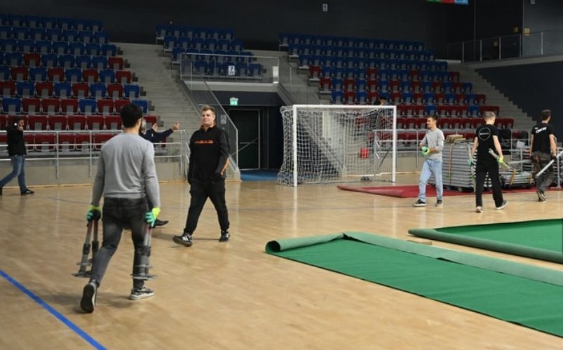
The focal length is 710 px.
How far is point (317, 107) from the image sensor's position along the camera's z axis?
64.1ft

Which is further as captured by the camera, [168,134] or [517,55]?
[517,55]

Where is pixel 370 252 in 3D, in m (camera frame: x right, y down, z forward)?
(1.04, 0.91, 8.30)

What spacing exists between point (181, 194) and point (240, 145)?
34.4 ft

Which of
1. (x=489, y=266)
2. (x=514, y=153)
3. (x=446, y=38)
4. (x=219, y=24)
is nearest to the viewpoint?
(x=489, y=266)

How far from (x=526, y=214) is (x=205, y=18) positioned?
1835 centimetres

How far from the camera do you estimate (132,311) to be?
587 centimetres

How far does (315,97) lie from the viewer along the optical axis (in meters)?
23.4

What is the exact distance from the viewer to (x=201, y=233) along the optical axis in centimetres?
1016

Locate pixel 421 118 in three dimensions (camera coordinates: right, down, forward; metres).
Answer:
(5.07, -2.03, 25.72)

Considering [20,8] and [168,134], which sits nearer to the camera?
[168,134]

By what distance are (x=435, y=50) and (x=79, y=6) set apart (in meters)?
15.8

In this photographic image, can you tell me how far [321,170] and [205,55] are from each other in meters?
6.12

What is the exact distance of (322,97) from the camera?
2598cm

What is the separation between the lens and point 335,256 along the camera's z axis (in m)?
8.13

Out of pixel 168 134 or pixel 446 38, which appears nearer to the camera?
pixel 168 134

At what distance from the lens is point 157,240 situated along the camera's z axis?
9633 mm

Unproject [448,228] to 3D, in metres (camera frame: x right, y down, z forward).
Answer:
(2.36, 0.75, 10.05)

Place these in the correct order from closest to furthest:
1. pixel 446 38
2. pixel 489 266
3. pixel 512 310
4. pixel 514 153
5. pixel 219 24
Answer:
pixel 512 310 → pixel 489 266 → pixel 514 153 → pixel 219 24 → pixel 446 38

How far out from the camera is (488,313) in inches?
222

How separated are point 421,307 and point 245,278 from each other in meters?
1.98

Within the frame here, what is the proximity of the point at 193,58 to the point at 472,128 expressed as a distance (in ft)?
35.5

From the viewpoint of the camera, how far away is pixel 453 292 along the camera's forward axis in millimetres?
6324
